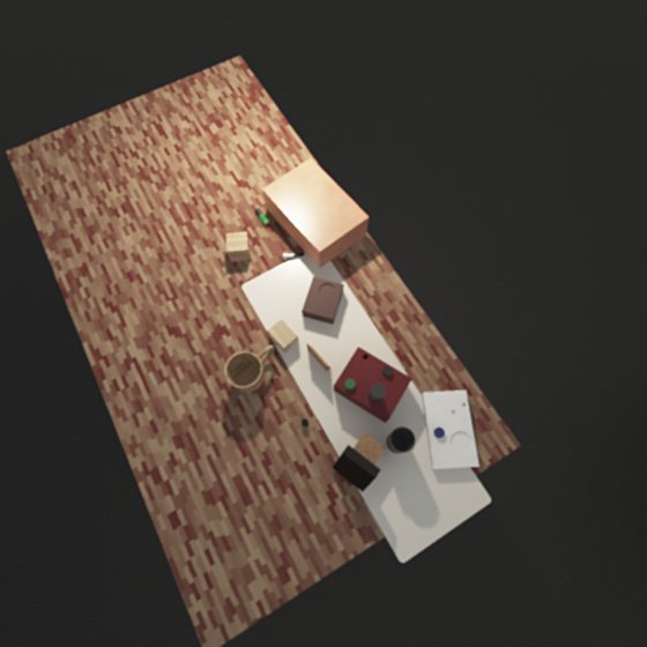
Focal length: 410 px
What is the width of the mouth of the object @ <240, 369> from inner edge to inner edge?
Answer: 70 mm
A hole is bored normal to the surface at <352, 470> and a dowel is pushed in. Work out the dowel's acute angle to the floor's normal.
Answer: 63°
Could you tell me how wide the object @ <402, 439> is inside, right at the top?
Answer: 45 mm
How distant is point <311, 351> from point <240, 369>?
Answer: 158 mm
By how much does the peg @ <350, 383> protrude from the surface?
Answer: 8 mm
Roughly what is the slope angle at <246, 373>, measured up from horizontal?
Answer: 0°
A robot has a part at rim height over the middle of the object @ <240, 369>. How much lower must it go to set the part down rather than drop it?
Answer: 58 mm
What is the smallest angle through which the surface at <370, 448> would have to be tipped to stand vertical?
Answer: 90°
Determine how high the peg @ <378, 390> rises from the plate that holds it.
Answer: 60 mm
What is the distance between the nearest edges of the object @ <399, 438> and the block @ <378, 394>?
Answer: 21 mm
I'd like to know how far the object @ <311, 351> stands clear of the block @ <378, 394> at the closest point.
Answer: 30 mm
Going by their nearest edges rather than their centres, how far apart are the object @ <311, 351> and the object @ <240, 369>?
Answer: 69 mm
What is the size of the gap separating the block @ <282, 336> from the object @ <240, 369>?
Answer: 13 mm
